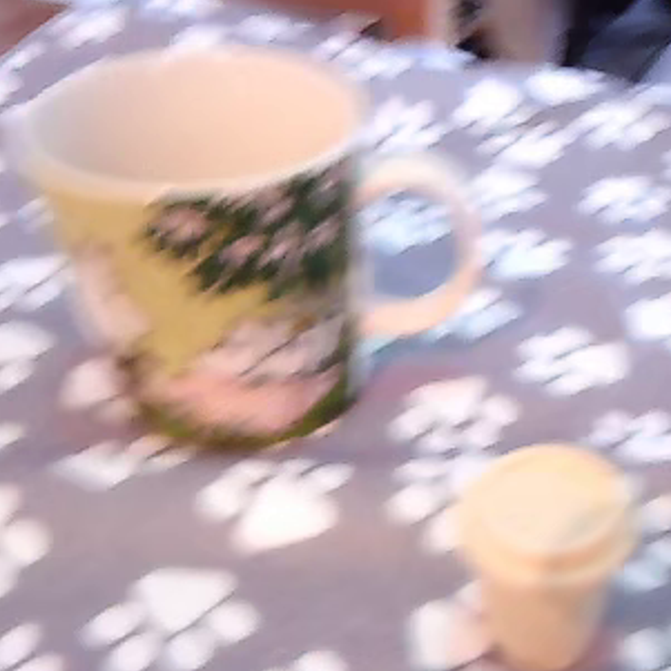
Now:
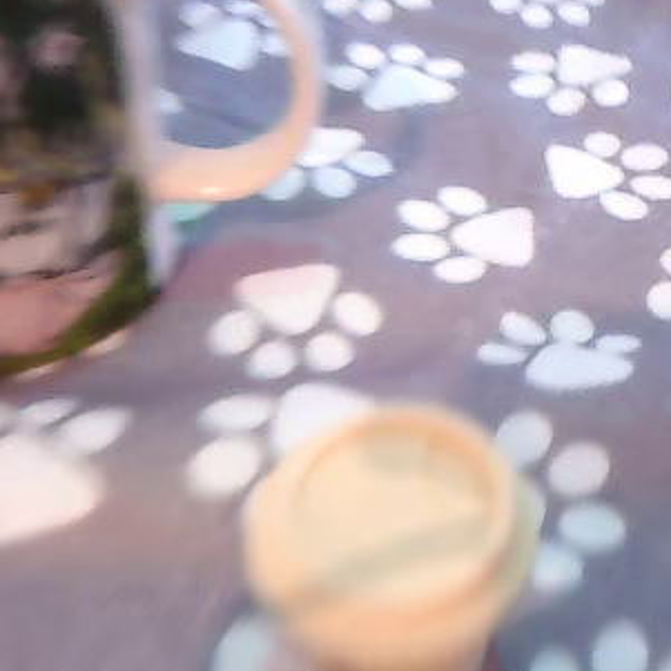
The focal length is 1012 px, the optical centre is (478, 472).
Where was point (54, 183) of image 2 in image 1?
[309, 319]
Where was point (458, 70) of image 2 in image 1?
[567, 247]
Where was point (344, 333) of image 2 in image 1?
[493, 422]
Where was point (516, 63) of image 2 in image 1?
[610, 243]
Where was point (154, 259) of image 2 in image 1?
[359, 372]
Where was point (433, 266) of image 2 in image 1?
[552, 381]
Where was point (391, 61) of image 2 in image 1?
[518, 242]
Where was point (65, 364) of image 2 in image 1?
[298, 440]
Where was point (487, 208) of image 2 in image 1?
[589, 343]
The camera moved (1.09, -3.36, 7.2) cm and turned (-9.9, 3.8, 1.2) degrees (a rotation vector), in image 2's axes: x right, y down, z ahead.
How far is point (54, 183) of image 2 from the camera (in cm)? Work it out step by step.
Match in image 1: (309, 319)
Lens distortion: small
Corrected for the turn = (309, 319) rotated by (9.9, -3.8, -1.2) degrees = (225, 134)
Parallax in x = 225 − 54 = 171 px
Pixels from centre = 225 − 478 = -253 px
Depth = (focal length × move right − pixels from centre × move ahead) / parallax = (1012 × 1.09 − (-253) × 7.2) / 171 = (1103.08 − (-1821.6)) / 171 = 2924.68 / 171 = 17.1 cm
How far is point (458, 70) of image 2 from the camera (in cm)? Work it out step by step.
Match in image 1: (567, 247)
Lens distortion: small
Corrected for the turn = (567, 247) rotated by (9.9, -3.8, -1.2) degrees = (496, 54)
Parallax in x = 496 − 458 = 38 px
Pixels from centre = 496 − 478 = 18 px
Depth = (focal length × move right − pixels from centre × move ahead) / parallax = (1012 × 1.09 − 18 × 7.2) / 38 = (1103.08 − 129.6) / 38 = 973.48 / 38 = 25.6 cm
